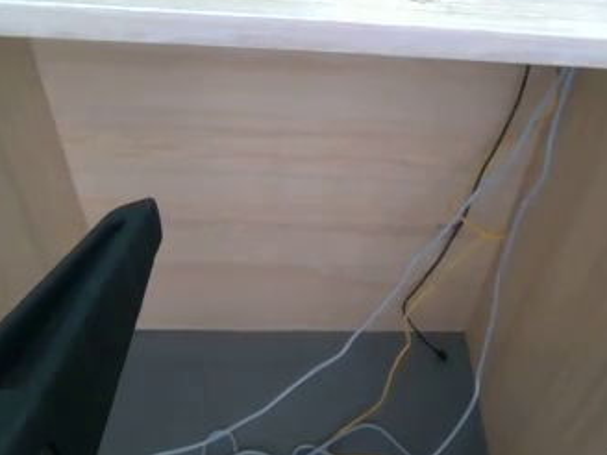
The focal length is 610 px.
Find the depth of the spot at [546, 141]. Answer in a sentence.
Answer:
I'd estimate 36.5 inches.
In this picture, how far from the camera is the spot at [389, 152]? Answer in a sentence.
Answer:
It's 39.0 inches away.
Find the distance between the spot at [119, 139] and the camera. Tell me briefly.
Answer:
Estimated at 38.6 inches.
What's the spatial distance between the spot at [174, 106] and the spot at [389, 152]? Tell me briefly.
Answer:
Roughly 13.1 inches in a straight line.
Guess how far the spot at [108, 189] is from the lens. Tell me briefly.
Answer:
Close to 41.3 inches.
